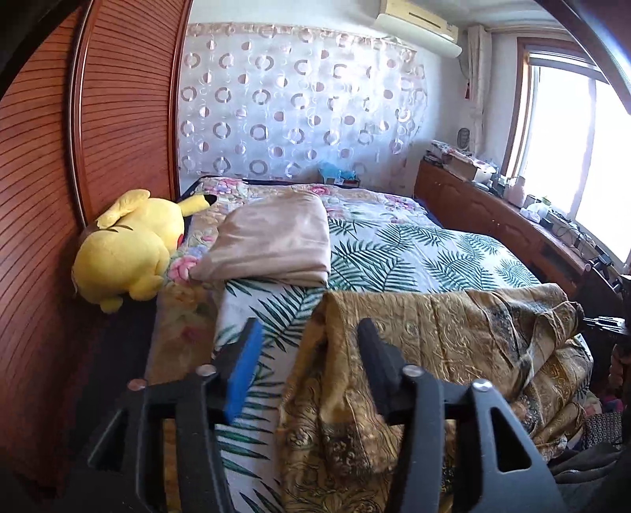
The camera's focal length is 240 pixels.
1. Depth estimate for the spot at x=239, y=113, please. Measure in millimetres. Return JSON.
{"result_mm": 1638}
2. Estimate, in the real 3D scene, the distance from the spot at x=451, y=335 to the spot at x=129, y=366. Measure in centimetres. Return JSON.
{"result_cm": 56.4}
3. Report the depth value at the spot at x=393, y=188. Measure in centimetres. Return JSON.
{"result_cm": 217.0}
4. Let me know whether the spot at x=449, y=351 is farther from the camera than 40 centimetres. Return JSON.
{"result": false}
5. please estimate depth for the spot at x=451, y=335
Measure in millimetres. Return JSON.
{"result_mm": 231}
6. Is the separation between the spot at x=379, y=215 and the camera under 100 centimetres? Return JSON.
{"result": false}
